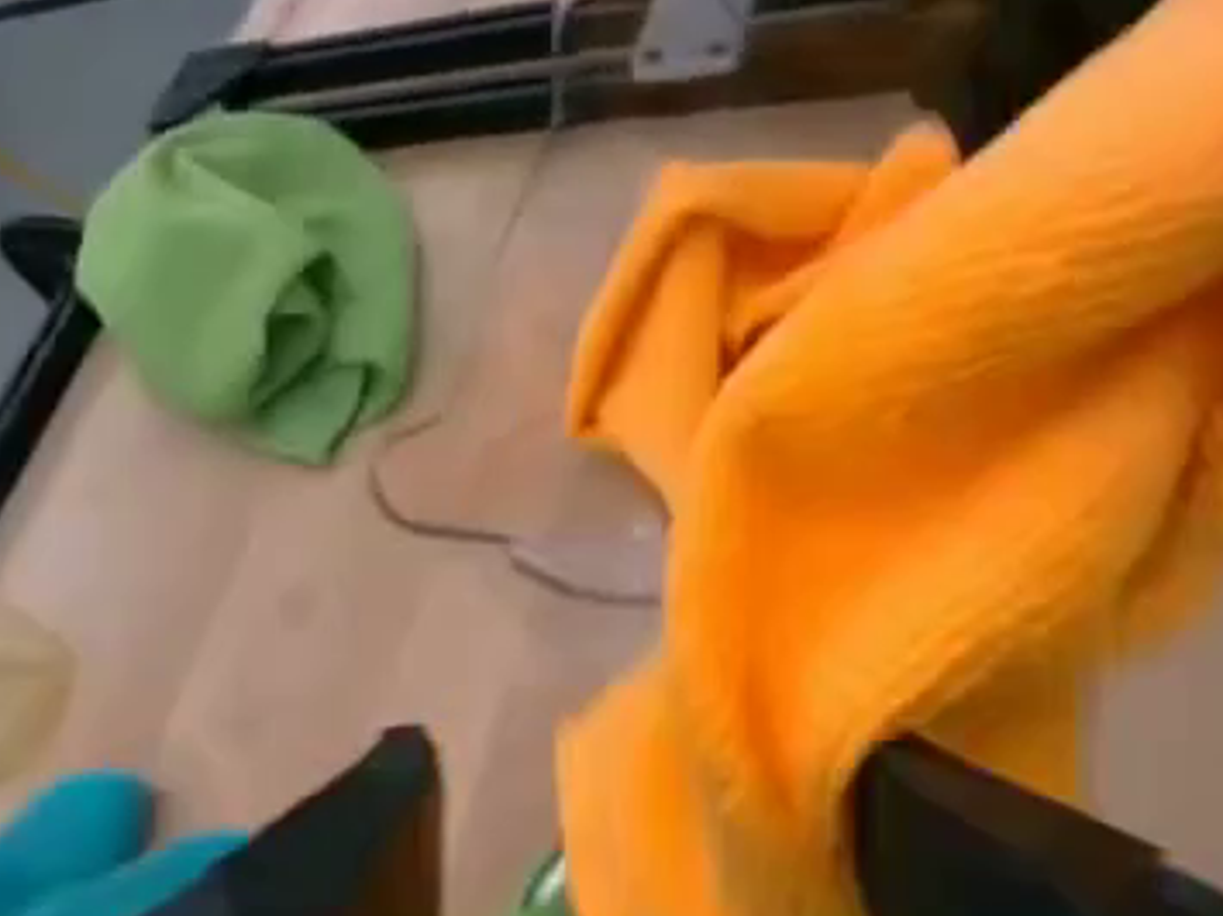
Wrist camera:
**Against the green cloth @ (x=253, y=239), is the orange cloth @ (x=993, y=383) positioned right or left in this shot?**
Right.

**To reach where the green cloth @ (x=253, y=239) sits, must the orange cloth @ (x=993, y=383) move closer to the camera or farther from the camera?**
Farther.

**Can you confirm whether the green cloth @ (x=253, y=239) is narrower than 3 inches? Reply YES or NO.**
NO.

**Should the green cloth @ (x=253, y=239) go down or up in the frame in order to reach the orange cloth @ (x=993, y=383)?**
Down.

